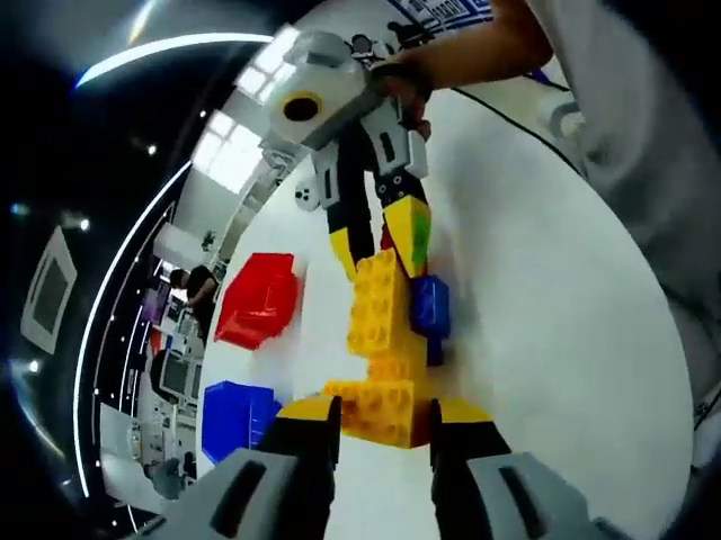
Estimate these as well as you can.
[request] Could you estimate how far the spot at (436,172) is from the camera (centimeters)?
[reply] 24.0 centimeters
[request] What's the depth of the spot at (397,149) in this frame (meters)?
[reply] 0.132 meters
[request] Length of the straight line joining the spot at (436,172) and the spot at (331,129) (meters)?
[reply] 0.138 meters
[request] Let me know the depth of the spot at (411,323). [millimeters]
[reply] 132 millimeters
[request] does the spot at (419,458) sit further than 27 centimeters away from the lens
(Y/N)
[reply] N
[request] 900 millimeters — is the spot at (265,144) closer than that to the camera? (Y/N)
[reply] N
